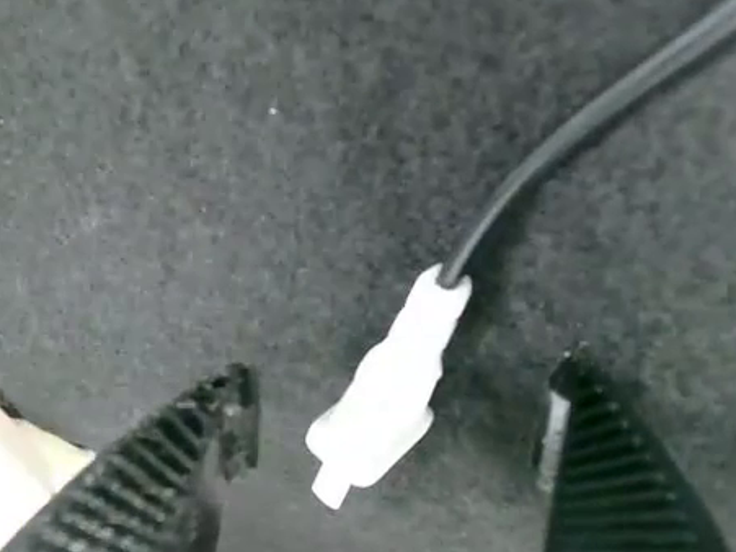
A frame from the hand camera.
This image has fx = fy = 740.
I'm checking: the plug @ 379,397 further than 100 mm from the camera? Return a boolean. true
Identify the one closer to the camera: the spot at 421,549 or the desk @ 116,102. desk @ 116,102
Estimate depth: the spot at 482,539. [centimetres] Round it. 16
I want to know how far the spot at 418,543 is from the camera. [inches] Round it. 7
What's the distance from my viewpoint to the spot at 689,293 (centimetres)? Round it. 11
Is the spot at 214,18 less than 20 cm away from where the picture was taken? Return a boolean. true
